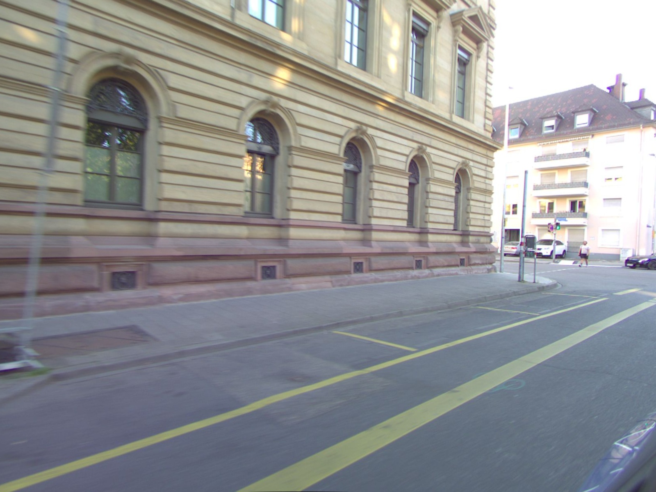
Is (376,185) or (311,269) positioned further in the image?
(376,185)

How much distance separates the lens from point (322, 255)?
11136 millimetres

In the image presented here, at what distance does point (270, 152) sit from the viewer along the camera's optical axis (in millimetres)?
10406

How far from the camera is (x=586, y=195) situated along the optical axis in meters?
39.1

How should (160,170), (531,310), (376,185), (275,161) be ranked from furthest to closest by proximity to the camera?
(376,185) > (275,161) > (531,310) > (160,170)

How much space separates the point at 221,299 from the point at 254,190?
301 centimetres

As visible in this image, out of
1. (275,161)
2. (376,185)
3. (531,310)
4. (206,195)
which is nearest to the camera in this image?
(206,195)

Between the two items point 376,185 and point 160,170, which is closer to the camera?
point 160,170

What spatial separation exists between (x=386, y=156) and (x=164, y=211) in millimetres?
7706

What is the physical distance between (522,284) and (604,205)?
30.3 meters

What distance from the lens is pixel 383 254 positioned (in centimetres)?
1316

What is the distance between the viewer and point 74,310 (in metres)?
6.55

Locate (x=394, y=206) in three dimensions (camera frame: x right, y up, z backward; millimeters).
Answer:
(2200, 1281, -13767)

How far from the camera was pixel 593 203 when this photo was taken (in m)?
38.6

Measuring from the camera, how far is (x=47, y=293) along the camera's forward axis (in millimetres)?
6371

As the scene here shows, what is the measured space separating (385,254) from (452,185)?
17.3 feet

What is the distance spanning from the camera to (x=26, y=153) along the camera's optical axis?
20.3 feet

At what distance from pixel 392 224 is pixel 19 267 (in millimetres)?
10190

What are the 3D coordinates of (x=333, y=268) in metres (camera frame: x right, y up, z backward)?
(0.15, -0.60, -11.31)

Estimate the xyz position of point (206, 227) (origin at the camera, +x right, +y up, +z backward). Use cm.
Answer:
(-260, 38, -852)

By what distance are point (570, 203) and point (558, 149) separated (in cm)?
531

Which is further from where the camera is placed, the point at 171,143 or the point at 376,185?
the point at 376,185

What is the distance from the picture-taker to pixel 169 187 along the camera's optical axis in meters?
7.92
